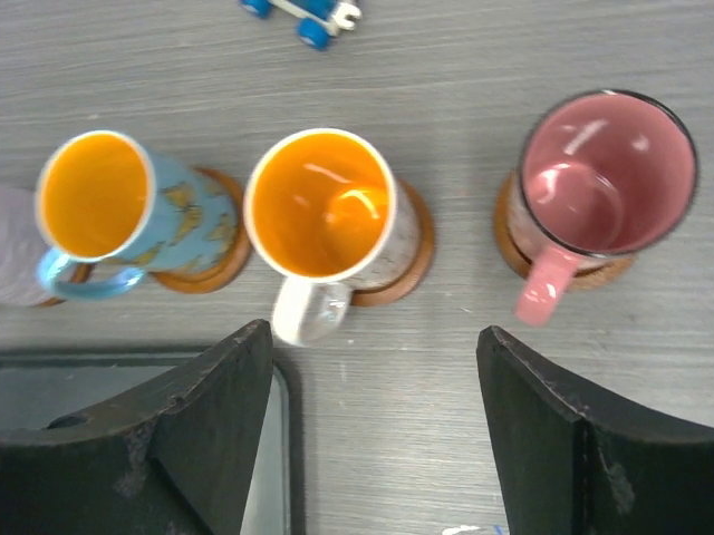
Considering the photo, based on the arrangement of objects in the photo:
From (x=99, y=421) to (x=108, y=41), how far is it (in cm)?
50.2

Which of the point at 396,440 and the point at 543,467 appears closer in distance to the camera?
the point at 543,467

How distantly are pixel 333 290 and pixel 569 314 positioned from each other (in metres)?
0.18

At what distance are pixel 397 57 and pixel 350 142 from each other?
169 mm

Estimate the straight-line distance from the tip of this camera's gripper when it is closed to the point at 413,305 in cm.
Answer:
23.5

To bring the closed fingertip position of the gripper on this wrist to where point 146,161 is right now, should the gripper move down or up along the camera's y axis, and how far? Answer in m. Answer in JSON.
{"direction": "up", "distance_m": 0.086}

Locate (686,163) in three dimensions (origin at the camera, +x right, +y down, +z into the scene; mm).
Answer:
(162, -51, 227)

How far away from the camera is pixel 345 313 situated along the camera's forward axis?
0.36 m

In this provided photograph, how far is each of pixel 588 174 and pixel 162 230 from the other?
29.9 cm

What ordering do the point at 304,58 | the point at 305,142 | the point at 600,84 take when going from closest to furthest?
the point at 305,142
the point at 600,84
the point at 304,58

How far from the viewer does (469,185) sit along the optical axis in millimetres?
378

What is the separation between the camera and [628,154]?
28.2cm

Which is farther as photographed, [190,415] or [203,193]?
[203,193]

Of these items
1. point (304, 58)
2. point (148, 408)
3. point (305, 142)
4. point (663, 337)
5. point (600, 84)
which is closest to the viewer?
point (148, 408)

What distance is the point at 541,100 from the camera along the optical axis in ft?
1.21

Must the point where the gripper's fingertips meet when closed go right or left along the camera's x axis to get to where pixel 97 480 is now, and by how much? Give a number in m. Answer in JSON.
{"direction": "left", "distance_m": 0.037}

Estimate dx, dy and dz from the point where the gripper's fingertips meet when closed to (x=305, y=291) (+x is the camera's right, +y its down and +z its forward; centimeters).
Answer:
(-3.5, -0.6, 13.3)

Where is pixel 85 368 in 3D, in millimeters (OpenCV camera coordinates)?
(-245, 92, 447)

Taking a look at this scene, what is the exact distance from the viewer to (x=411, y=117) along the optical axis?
15.47 inches

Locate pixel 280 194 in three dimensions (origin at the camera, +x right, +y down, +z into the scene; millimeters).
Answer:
(-48, -46, 309)

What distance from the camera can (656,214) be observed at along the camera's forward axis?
0.852 ft

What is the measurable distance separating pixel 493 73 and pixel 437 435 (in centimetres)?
28.9

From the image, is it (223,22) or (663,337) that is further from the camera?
(223,22)

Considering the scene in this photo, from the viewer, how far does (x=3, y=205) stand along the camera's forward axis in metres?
0.38

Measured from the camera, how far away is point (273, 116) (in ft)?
1.39

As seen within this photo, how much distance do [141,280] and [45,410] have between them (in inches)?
6.03

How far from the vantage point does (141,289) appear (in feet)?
1.44
